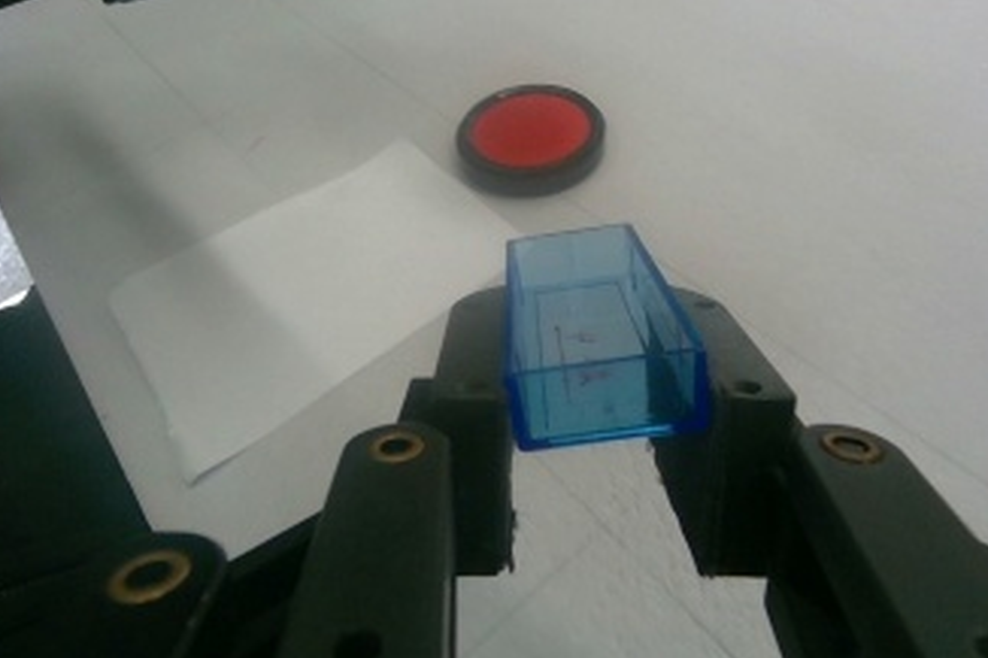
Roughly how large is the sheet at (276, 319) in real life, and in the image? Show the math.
Actual span ≈ 15.0 cm
Edge pixels: (152, 382), (491, 212)
Span in pixels = √((491 − 152)² + (382 − 212)²) = 379 px
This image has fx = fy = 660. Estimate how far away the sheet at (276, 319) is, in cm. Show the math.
Distance from the camera = focal length × actual span ÷ span in pixels = 660 × 15.0 ÷ 379 = 26.1 cm
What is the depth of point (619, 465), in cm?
21.1
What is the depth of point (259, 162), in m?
0.328
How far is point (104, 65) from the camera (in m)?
0.402
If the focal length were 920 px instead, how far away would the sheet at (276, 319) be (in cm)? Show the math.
Distance from the camera = focal length × actual span ÷ span in pixels = 920 × 15.0 ÷ 379 = 36.4 cm
